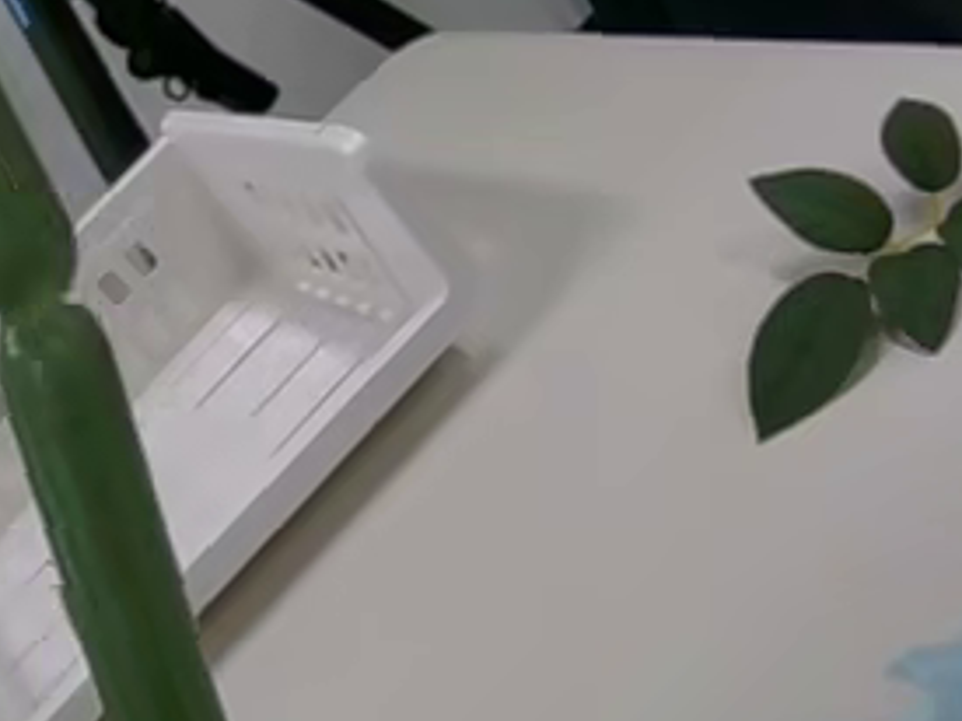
Compute the real length of the big dark leaf near [809, 341]. Answer in m. Use a full sentence.
The physical length of the big dark leaf near [809, 341] comes to roughly 0.059 metres.

If I'm looking through this camera, how far away is the white slotted plastic tray near [250, 313] in m? Use a full sentence.
In camera coordinates, the white slotted plastic tray near [250, 313] has a depth of 0.846 metres.

I need the actual distance from the white slotted plastic tray near [250, 313] to the big dark leaf near [809, 341], not the on-screen one. Answer in m. Use a full sentence.
A straight line from the white slotted plastic tray near [250, 313] to the big dark leaf near [809, 341] would be 0.397 metres long.

